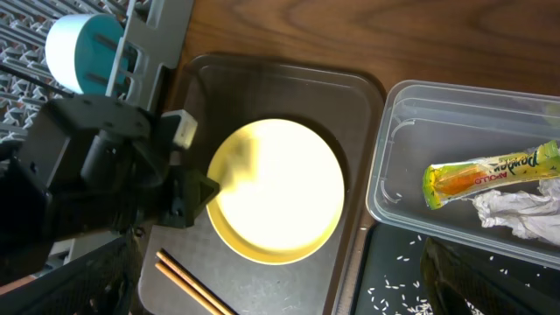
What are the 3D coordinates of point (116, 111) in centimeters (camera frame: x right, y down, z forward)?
(-13.1, -3.6, 23.0)

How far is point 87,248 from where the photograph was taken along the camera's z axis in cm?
36.5

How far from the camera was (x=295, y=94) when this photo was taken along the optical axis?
0.392 m

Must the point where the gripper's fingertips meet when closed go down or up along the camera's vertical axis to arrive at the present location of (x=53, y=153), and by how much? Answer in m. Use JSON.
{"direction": "up", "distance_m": 0.037}

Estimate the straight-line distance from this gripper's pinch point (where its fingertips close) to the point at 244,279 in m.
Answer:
0.323

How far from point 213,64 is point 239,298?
13.41 inches

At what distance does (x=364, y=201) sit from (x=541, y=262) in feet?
0.615

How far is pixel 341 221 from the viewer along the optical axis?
0.359 m

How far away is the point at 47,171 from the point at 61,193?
0.018 meters

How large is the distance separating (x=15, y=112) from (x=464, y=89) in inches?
28.03

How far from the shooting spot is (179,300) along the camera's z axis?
1.340ft

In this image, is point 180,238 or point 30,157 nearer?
point 30,157

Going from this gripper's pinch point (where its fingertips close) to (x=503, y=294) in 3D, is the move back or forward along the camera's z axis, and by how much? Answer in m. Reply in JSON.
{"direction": "back", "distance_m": 0.028}

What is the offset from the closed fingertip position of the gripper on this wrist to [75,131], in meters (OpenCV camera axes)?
(-0.134, -0.051, 0.092)

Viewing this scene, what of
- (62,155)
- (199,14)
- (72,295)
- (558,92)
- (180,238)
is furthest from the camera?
(199,14)

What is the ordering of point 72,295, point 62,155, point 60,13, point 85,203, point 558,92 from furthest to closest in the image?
point 60,13, point 558,92, point 85,203, point 62,155, point 72,295

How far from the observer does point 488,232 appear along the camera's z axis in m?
0.312

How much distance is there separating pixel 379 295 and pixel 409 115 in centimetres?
22.2

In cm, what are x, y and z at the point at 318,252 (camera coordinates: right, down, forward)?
(5.3, 12.3, 36.3)

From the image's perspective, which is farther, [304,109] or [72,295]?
[304,109]

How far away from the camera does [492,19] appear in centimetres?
33.8

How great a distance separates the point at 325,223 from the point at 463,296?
0.286 metres

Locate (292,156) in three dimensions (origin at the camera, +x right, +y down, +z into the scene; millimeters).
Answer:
(21, 0, 383)

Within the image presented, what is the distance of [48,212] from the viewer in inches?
7.71

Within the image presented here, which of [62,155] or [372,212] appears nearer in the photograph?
[62,155]

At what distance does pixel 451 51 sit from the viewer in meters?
0.346

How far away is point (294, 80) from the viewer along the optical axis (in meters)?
0.395
